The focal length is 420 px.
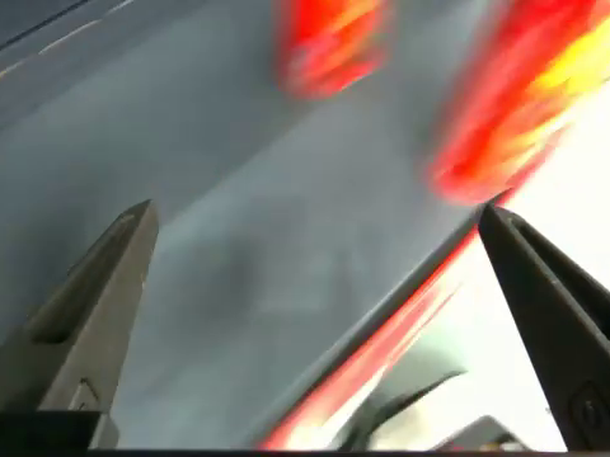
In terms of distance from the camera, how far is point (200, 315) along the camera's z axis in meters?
0.26

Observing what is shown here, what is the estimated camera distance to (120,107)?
0.33m

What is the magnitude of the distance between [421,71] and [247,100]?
142 mm

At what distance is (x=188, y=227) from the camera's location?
0.29 metres

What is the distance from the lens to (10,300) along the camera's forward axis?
0.866 ft

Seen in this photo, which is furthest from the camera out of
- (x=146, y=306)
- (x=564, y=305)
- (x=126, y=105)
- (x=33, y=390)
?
(x=126, y=105)

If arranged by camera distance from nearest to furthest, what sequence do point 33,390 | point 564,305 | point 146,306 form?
point 33,390 → point 564,305 → point 146,306

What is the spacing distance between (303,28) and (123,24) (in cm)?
16.3

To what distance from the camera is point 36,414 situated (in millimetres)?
62

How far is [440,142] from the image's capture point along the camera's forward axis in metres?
0.32

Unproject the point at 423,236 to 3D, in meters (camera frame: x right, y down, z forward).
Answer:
(0.079, 0.006, 0.284)

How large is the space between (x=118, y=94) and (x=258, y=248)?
0.18m

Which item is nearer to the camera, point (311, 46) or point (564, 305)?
point (564, 305)

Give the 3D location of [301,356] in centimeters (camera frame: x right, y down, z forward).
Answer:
(-0.2, 7.6, 24.9)

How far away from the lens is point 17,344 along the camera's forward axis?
0.244ft

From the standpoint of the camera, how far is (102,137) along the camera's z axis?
1.052ft

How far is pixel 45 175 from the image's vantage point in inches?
12.02

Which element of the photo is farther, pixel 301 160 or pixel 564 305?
pixel 301 160

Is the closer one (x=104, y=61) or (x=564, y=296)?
(x=564, y=296)

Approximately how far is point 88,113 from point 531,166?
339 mm

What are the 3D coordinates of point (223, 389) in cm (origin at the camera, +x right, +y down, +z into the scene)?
(-4.8, 9.4, 24.1)

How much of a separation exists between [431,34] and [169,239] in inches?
10.65

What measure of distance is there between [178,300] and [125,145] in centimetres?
13.5
